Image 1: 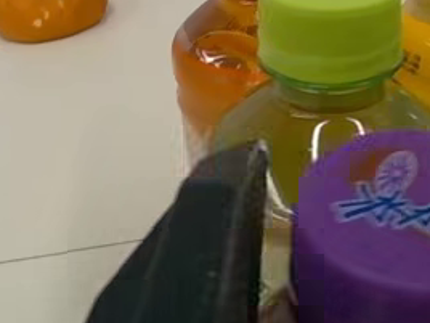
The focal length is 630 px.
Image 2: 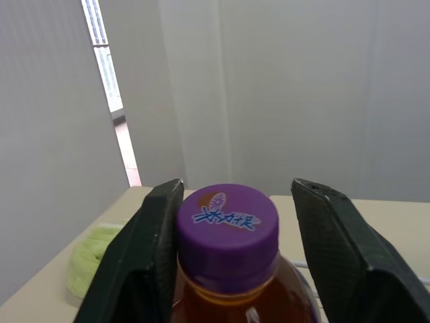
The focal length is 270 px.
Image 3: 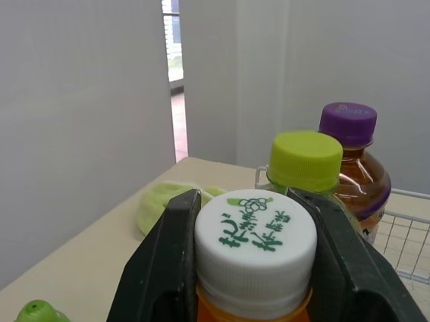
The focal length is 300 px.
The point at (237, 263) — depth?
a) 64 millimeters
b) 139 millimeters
a) 64 millimeters
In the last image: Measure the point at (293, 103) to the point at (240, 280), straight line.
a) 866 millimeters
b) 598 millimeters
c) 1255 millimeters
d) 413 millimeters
a) 866 millimeters
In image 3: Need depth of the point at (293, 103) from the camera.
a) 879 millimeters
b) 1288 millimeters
a) 879 millimeters
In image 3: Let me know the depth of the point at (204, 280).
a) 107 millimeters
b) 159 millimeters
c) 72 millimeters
c) 72 millimeters
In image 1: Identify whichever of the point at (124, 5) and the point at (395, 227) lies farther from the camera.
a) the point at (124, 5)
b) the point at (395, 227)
a) the point at (124, 5)
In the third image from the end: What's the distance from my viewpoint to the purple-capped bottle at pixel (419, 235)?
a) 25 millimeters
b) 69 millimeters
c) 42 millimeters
b) 69 millimeters
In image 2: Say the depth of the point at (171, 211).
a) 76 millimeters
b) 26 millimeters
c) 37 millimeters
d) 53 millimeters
a) 76 millimeters
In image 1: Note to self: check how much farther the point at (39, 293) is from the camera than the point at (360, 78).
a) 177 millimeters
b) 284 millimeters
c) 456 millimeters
a) 177 millimeters
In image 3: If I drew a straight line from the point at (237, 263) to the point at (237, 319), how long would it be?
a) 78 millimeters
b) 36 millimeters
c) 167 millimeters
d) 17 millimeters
d) 17 millimeters
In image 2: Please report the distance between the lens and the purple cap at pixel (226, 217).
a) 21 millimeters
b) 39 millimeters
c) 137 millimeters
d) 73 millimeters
d) 73 millimeters
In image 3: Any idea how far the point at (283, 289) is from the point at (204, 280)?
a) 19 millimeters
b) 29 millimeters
a) 19 millimeters
